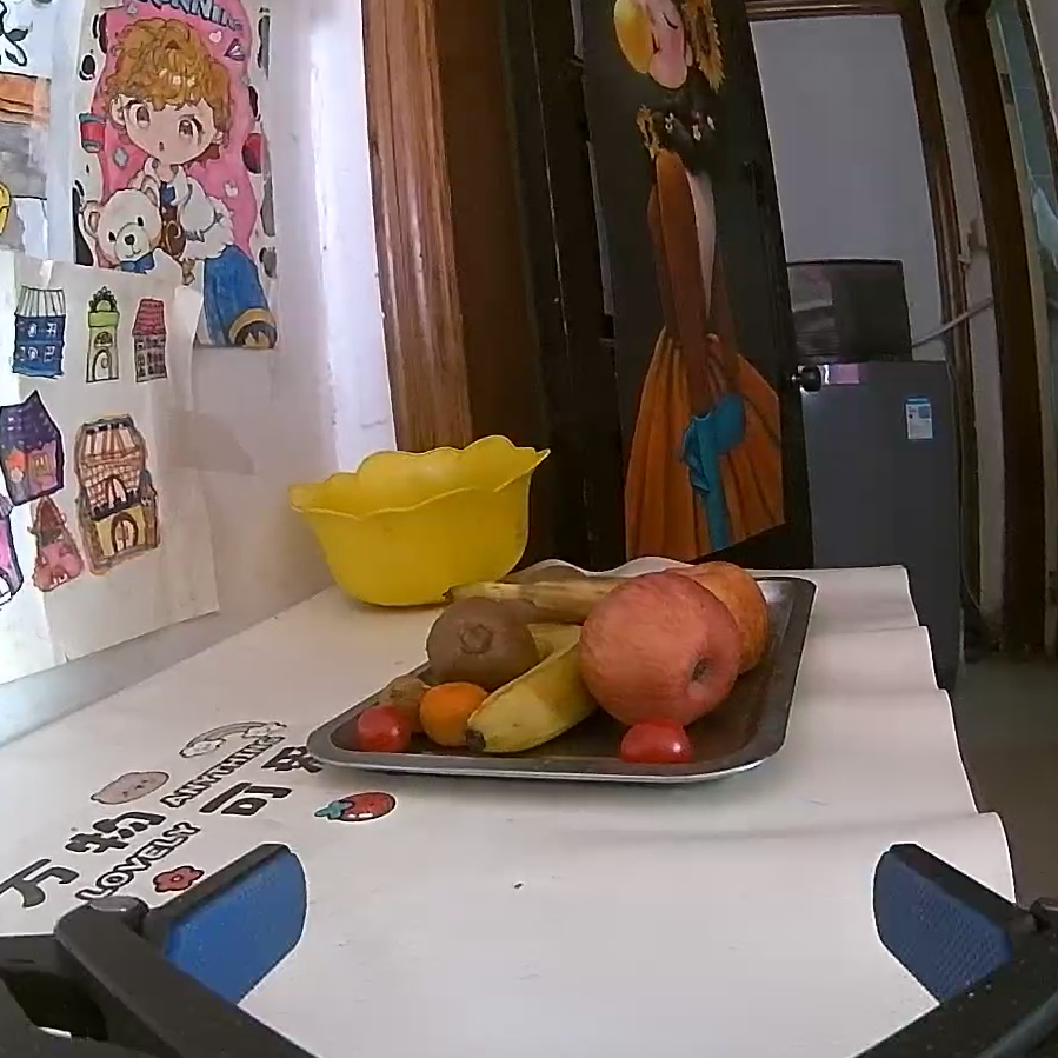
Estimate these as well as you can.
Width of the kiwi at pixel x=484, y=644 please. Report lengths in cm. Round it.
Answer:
6 cm
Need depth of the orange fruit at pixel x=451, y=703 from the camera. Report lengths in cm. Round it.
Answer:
38 cm
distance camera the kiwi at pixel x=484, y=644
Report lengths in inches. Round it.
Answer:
16 in
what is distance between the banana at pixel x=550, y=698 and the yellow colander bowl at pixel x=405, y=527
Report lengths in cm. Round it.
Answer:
30 cm
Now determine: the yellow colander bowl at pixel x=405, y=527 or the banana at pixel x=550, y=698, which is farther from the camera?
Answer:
the yellow colander bowl
